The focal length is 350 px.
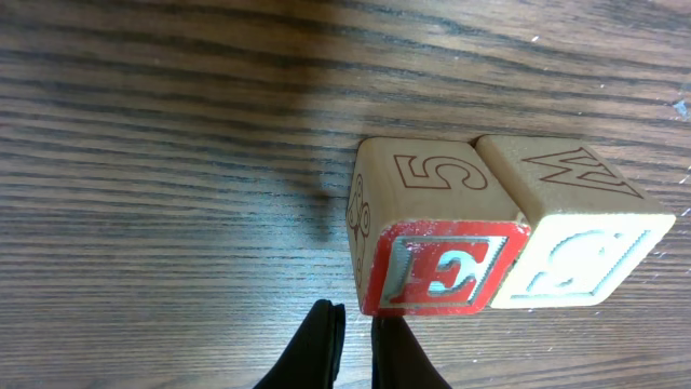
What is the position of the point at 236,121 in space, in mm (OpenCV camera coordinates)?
(-25, -17, 80)

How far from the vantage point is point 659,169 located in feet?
0.333

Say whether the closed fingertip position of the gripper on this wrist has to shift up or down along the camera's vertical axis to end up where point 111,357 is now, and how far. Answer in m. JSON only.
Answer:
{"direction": "down", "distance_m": 0.029}

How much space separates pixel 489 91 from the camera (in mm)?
82

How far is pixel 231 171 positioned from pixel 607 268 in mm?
91

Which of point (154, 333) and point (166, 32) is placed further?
point (154, 333)

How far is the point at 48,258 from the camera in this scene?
0.328 feet

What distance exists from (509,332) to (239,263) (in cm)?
11.9

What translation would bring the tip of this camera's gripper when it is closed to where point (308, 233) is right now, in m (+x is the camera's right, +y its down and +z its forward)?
(-0.010, -0.022, 0.009)

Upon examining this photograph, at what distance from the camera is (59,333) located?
0.122 metres

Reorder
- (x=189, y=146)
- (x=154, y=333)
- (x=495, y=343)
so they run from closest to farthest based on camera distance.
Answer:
(x=189, y=146) < (x=154, y=333) < (x=495, y=343)

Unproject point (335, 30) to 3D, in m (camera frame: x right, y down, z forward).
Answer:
(-0.002, -0.033, 0.070)

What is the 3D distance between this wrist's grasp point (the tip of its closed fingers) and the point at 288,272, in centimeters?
2.7

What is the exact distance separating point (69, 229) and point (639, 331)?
0.756 feet

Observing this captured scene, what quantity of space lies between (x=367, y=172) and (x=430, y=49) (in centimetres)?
2.9

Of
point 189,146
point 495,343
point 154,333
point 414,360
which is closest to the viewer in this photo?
point 414,360

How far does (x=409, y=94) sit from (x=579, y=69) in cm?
4.0

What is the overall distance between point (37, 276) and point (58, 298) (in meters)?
0.011

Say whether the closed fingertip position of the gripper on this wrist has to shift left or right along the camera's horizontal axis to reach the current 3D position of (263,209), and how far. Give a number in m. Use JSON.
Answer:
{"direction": "left", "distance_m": 0.022}

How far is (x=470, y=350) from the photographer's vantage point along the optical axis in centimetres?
15.9

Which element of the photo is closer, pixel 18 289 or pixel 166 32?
pixel 166 32

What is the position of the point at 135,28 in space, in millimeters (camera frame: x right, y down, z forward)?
(-40, -32, 66)

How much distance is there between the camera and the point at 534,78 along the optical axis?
0.081 meters

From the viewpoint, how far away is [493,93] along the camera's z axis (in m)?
0.082

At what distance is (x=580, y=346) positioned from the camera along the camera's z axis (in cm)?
16.7

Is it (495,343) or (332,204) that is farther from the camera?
(495,343)

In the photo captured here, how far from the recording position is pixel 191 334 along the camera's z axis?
0.130m
